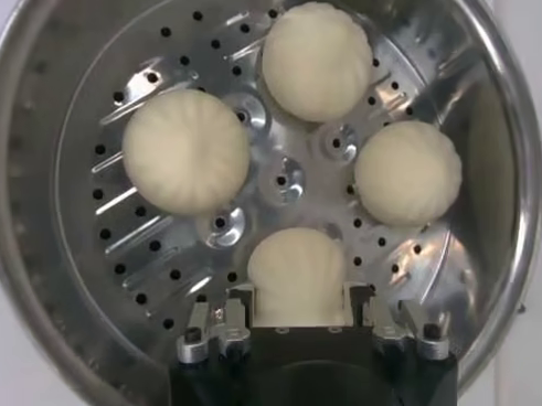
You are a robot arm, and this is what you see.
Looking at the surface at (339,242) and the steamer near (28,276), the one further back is the surface at (339,242).
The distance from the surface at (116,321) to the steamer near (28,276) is 2.9 in.
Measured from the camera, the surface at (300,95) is 9.0 in away.
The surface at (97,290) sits 8.6 in from the camera.
